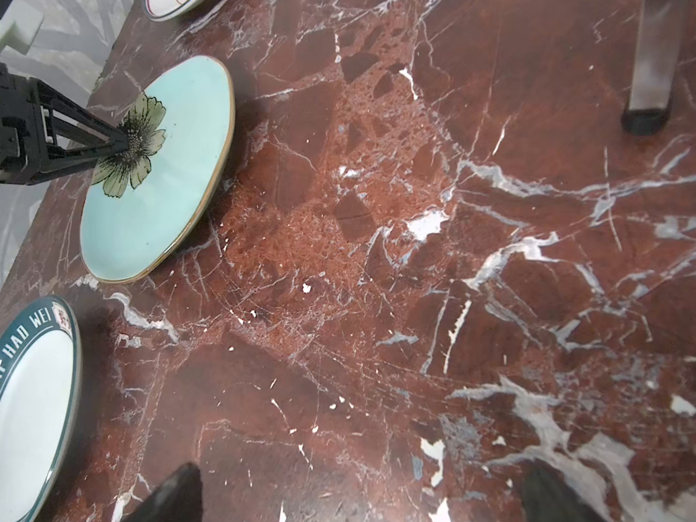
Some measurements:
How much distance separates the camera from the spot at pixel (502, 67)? 19.3 centimetres
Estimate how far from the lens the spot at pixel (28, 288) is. 43.2 centimetres
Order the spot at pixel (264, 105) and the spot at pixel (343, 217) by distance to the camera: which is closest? the spot at pixel (343, 217)
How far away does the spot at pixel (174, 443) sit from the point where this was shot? 23.4 centimetres
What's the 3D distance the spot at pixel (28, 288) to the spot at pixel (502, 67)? 52.7 centimetres
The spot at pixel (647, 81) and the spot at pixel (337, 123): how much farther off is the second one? 11.5 centimetres
